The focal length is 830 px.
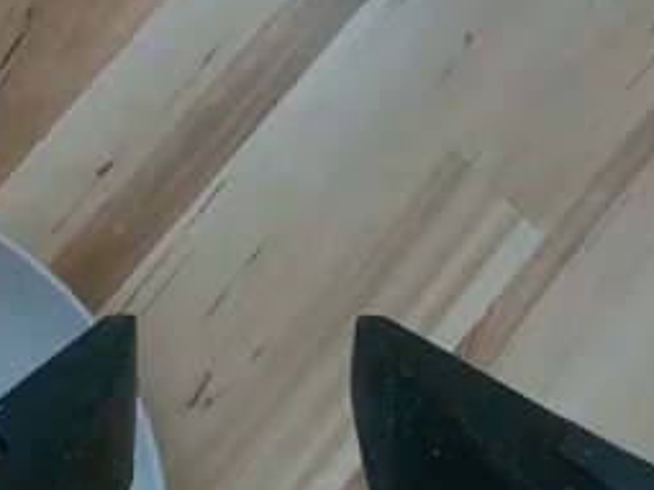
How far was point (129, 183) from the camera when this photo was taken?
231mm

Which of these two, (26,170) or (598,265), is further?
(598,265)

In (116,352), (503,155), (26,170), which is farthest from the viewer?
(503,155)

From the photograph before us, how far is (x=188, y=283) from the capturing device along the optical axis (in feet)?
0.778

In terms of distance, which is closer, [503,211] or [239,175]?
[239,175]

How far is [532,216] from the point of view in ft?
0.871

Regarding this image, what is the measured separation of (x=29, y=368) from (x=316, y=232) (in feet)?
0.300

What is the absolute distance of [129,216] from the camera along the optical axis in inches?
9.12

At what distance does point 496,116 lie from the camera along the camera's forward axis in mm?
262

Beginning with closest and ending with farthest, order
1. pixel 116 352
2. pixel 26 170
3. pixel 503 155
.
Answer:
pixel 116 352 < pixel 26 170 < pixel 503 155

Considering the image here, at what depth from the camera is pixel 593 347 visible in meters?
0.272

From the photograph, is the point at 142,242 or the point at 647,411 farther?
the point at 647,411

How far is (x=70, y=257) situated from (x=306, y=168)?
7.3 cm

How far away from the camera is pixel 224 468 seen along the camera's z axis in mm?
242

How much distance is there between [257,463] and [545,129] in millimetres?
132

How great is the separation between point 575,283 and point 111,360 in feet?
0.680

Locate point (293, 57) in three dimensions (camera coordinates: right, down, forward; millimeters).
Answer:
(-10, -55, 244)

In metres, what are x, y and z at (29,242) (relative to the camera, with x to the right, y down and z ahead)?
(-0.084, -0.001, 0.224)

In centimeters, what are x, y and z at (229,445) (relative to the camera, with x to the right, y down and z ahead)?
(-2.9, 5.8, 24.2)

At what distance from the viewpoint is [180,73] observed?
235mm

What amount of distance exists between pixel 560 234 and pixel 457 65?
60 mm

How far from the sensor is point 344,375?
0.823 feet

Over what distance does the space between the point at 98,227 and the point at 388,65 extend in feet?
0.322
